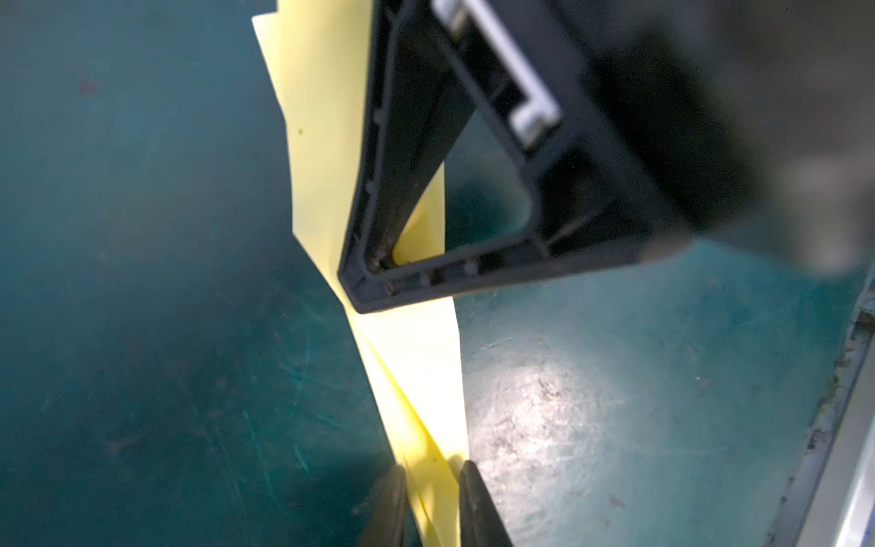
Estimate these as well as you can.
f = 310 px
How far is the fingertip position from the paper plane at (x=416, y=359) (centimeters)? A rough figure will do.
3 cm
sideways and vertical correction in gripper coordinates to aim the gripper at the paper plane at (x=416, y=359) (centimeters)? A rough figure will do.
left 1 cm / up 2 cm
